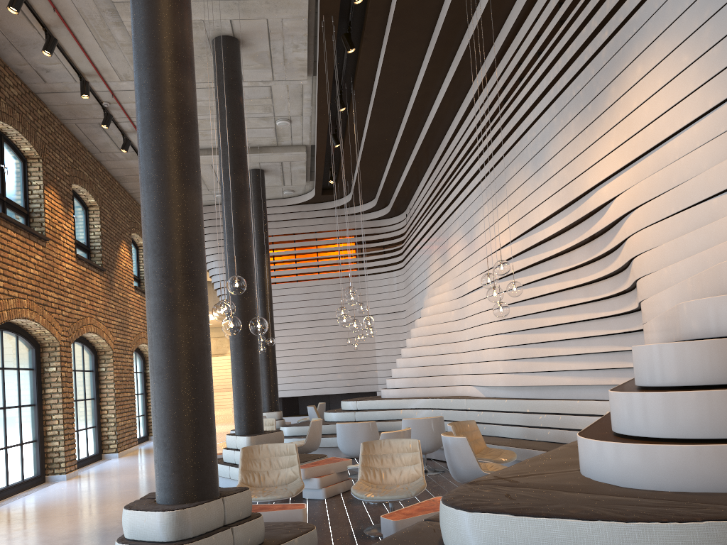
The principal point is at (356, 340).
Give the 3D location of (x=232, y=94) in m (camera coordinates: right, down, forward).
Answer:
(-1.64, -3.27, 8.30)

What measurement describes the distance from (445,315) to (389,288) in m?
5.45

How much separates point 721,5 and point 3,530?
25.3ft

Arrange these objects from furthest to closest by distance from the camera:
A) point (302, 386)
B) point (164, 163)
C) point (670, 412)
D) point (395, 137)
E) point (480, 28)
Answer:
point (302, 386), point (395, 137), point (480, 28), point (164, 163), point (670, 412)

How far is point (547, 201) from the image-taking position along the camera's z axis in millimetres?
6484

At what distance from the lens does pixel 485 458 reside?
703cm

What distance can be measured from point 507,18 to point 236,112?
358 cm

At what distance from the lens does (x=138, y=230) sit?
15.9 meters

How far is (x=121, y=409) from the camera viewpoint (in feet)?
44.1

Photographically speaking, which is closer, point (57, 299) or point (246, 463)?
point (246, 463)

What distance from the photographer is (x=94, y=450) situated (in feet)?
41.6

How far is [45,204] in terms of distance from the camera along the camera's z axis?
33.0 feet

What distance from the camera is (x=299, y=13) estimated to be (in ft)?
26.1

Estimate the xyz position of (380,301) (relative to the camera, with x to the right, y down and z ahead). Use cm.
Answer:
(64, -101, 1614)

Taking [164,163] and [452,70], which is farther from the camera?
[452,70]

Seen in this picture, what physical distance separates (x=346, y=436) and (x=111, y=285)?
7.52 meters

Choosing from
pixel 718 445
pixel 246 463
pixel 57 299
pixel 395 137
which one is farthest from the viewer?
pixel 395 137

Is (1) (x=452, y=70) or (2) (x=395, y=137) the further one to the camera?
(2) (x=395, y=137)

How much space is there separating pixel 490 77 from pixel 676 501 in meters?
7.56

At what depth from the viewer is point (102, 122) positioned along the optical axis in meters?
10.4

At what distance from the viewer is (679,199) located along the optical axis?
4.24 meters

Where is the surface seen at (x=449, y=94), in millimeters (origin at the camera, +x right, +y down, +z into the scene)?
(1368, -3630, 9226)

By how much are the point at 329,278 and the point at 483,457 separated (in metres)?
10.2
